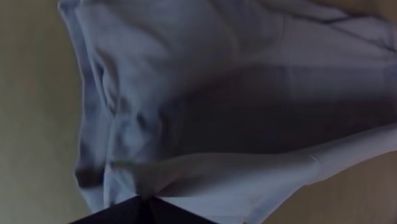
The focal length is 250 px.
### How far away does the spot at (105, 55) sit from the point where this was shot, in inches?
Roughly 7.8 inches.

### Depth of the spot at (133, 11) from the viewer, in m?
Roughly 0.212 meters.

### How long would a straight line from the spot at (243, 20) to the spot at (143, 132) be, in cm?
Roughly 15.5 centimeters.

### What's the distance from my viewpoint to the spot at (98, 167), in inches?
Roughly 7.9 inches.

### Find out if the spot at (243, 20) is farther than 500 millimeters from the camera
No.

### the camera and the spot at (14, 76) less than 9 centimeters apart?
No.

